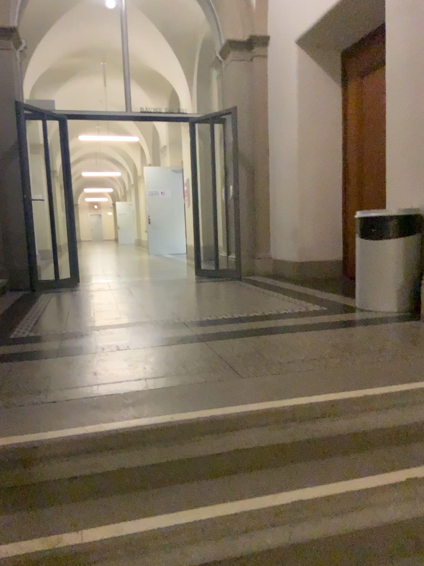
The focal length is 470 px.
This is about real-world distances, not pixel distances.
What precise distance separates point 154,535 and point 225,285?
361cm

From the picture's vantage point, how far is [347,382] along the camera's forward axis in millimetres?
1864

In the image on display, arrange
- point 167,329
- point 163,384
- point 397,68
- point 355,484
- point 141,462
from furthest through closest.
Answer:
point 397,68 > point 167,329 > point 163,384 > point 141,462 > point 355,484

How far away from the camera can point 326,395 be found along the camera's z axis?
1712 mm

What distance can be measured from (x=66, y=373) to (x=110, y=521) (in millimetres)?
939

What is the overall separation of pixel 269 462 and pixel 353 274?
7.28ft

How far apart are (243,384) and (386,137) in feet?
8.71

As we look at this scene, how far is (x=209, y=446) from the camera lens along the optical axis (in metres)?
1.62

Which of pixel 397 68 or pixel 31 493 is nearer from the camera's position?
pixel 31 493

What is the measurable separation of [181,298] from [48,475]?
8.67 ft

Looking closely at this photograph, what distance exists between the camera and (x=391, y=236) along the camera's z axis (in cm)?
326

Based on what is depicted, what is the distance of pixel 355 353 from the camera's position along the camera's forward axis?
7.42 feet

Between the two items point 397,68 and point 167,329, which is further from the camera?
point 397,68

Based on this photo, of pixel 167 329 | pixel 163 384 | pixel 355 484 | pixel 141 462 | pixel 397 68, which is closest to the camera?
pixel 355 484

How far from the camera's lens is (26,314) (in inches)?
146

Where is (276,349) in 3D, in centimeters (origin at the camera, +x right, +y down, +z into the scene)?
(33, 37, 239)

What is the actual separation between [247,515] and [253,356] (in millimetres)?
1001

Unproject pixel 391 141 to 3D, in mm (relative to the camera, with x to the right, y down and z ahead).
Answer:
(1400, -1052, 3631)

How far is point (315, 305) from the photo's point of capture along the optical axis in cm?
354

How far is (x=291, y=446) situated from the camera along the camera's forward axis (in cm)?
168

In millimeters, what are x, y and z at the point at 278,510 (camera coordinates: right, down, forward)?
(200, 695, 1388)

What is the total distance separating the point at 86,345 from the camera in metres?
2.62
